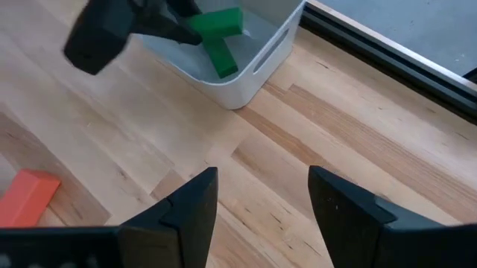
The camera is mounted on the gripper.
- Please say distance from gripper finger tip until the green rectangular block at (218, 24). Reply in plain English.
- 8.6 inches away.
- How much does the wrist need to advance for the fingertips to be even with the orange block at (28, 194)? Reply in plain English.
- Around 4.8 inches to go.
- gripper to the orange block at (28, 194): go left or go right? Reply in plain English.
- Left!
- Should the arm shift up or down, in the image from its camera, to be aimed at the orange block at (28, 194)? Reply in plain English.
- Down in the wrist-cam view.
